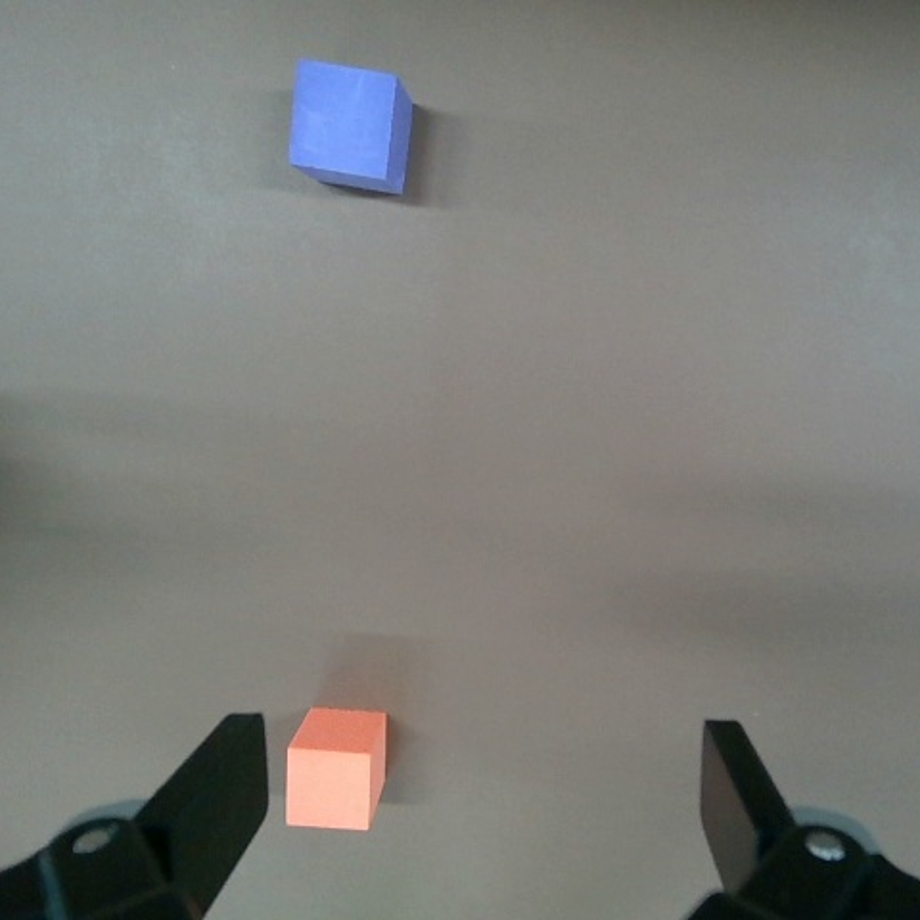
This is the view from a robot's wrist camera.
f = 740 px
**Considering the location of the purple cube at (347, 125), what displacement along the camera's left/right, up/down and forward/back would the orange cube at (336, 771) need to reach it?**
0.032 meters right, then 0.425 meters up, then 0.093 meters back

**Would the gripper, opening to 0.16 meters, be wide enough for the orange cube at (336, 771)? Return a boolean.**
true

